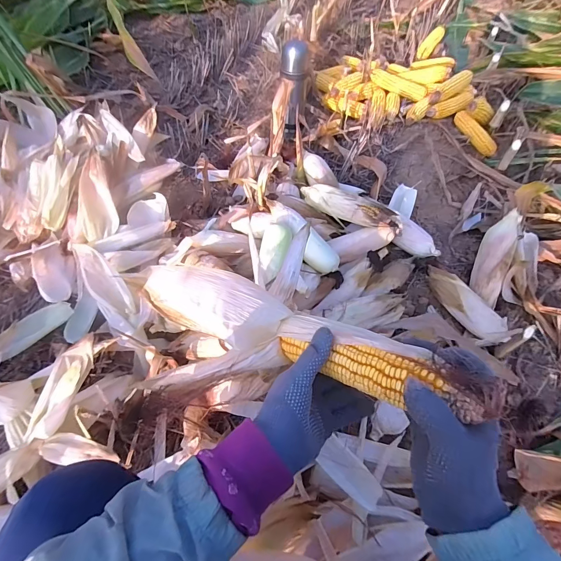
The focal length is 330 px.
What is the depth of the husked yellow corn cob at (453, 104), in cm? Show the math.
Endpoints: (426, 116), (474, 94)
Physical span ≈ 19.1 cm
Span in pixels = √((474 - 426)² + (116 - 94)²) = 53 px
Depth = focal length · physical span / span in pixels = 330 · 19.1 / 53 = 118.9 cm
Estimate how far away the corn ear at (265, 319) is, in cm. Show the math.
Endpoints: (147, 276), (500, 412)
Physical span ≈ 37.3 cm
Span in pixels = √((500 - 147)² + (412 - 276)²) = 378 px
Depth = focal length · physical span / span in pixels = 330 · 37.3 / 378 = 32.6 cm
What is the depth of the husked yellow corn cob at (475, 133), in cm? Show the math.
Endpoints: (456, 113), (494, 155)
Physical span ≈ 20.3 cm
Span in pixels = √((494 - 456)² + (155 - 113)²) = 57 px
Depth = focal length · physical span / span in pixels = 330 · 20.3 / 57 = 117.5 cm
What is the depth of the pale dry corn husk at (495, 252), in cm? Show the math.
Endpoints: (516, 208), (484, 299)
Physical span ≈ 23.6 cm
Span in pixels = √((516 - 484)² + (299 - 208)²) = 96 px
Depth = focal length · physical span / span in pixels = 330 · 23.6 / 96 = 81.1 cm
